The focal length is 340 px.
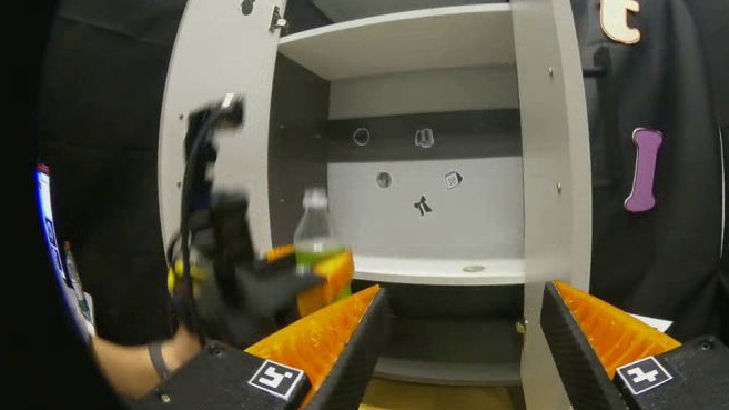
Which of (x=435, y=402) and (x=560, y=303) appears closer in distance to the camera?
(x=560, y=303)

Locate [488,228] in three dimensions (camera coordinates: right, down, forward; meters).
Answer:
(0.272, 0.062, 0.710)

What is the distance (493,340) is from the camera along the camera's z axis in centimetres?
56.4

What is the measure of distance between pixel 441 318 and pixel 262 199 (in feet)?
1.555

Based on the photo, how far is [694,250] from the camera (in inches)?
25.38

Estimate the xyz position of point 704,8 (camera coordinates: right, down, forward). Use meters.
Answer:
(1.023, -0.714, 0.414)

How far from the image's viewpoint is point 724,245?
56.7 centimetres

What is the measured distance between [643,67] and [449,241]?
0.841m

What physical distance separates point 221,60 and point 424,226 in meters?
0.590

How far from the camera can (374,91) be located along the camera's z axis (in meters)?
0.786

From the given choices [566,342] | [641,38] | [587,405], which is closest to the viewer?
[587,405]

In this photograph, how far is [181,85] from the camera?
0.396 metres

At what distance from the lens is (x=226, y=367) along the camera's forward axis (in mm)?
82

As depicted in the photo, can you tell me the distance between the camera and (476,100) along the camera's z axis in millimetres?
682

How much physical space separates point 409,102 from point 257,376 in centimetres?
75.8

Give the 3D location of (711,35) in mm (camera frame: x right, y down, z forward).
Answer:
(1033, -597, 440)

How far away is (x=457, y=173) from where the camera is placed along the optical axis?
724 mm

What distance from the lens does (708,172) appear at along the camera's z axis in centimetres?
59.5

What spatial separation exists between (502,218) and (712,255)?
804 millimetres

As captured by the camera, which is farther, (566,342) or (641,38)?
(641,38)

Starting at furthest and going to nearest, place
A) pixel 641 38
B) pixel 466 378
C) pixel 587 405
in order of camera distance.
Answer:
pixel 641 38, pixel 466 378, pixel 587 405

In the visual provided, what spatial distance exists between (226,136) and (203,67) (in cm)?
13.8
